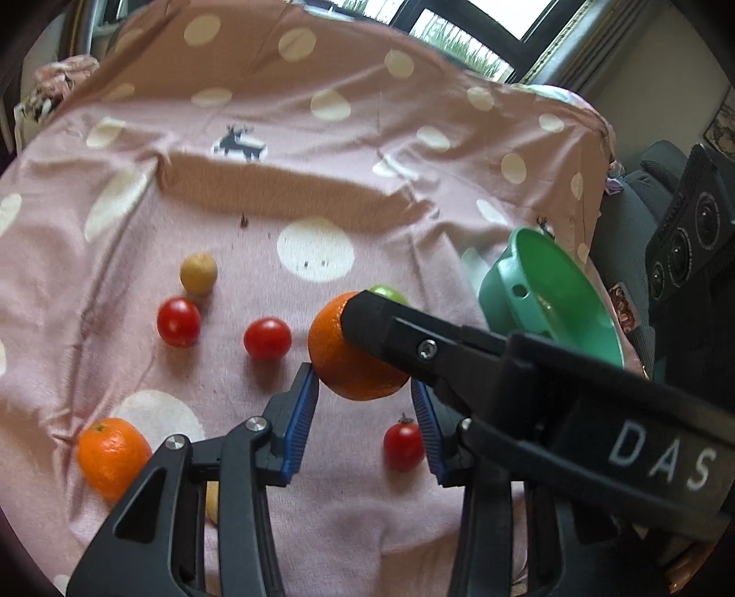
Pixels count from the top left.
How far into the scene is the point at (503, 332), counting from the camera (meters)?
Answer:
around 0.201 m
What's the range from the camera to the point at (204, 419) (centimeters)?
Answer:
around 12.9 cm
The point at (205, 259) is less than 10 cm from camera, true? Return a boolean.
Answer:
false
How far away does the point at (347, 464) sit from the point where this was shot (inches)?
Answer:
around 5.8 in
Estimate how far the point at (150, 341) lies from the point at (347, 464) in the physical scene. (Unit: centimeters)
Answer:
around 14.3 cm
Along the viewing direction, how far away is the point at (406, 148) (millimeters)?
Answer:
around 403 mm
